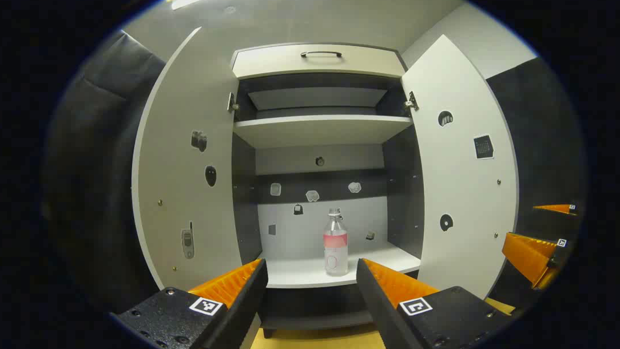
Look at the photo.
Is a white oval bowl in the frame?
nope
Find which of the surface at (254, 289) and the surface at (277, 245) lies farther from the camera.
the surface at (277, 245)
Give the depth of the bottle relative to the camera. Use centimetres. Not visible? Then just say "NOT_FOUND".
roughly 38.0 cm
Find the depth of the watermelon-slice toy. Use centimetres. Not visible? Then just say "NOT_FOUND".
NOT_FOUND
